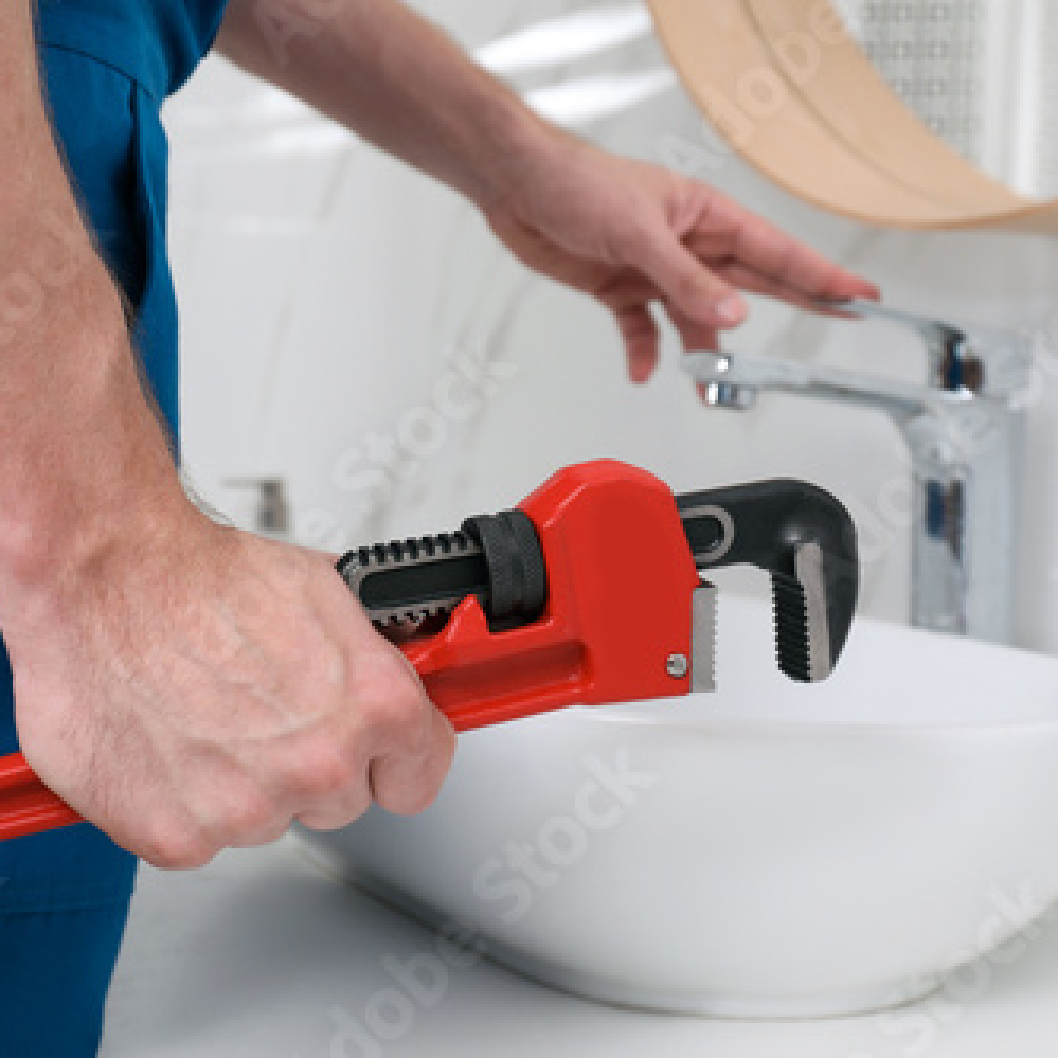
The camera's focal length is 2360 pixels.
Which of the chrome faucet and the pipe wrench is at the greater distance from the camera?
1. the pipe wrench
2. the chrome faucet
=> 2
what depth is the faucet handle at (957, 351) at
1. 1119 mm
2. 750 mm
=> 1
How far is the faucet handle at (957, 351) away from the pipe wrench at (471, 633)?
1. 438 mm
2. 202 mm
=> 1
Is the point at (957, 65) farther from the camera than the point at (176, 834), or is it the other way around?
1. the point at (176, 834)
2. the point at (957, 65)
=> 2
camera to the point at (783, 760) distance pls
1. 380 mm
2. 878 mm
3. 578 mm
4. 1333 mm
=> 2
Say whether the point at (513, 694) is located less than 1700 mm from the camera that shot this.
1. Yes
2. No
=> 1
Q: distance between the point at (513, 694) and the chrome faucet at (942, 455)?
1. 412 mm
2. 2839 mm
3. 785 mm
4. 1492 mm
=> 1
